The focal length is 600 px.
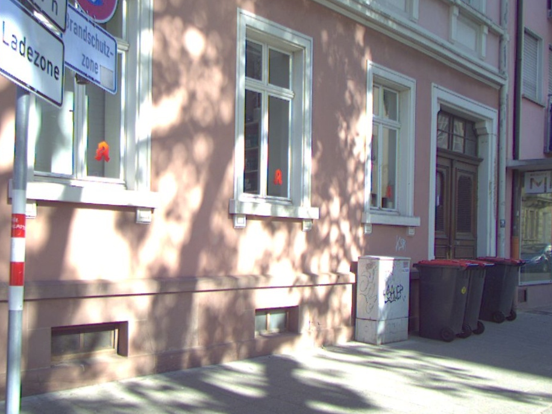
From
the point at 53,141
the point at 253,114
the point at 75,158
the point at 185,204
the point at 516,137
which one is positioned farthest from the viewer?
the point at 516,137

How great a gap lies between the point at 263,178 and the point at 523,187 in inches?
296

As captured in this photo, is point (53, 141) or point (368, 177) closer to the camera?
point (53, 141)

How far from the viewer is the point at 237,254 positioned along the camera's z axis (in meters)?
6.40

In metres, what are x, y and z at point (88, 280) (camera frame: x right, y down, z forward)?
(-1.58, 0.59, 4.85)

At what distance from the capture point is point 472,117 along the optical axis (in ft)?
38.0

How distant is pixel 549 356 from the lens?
24.8ft

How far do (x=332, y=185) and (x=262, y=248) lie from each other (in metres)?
1.51

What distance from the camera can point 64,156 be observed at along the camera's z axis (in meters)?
5.46

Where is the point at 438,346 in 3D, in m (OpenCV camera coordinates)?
(1.98, 1.67, 7.75)

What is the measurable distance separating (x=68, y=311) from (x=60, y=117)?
72.9 inches

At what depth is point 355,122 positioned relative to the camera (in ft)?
26.9

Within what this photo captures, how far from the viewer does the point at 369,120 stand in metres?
8.43

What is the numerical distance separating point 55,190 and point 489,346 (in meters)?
5.89

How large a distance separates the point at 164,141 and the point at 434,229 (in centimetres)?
549

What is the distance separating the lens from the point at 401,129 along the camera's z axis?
9438mm

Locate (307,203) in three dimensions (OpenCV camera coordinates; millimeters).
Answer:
(351, -29, 7253)

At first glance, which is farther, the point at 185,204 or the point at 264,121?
the point at 264,121

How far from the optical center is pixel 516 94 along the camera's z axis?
12.4 metres

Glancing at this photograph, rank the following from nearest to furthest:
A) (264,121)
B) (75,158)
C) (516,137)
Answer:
(75,158) → (264,121) → (516,137)

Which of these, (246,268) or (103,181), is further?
(246,268)

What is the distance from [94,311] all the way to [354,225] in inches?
162

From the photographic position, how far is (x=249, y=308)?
21.1 ft
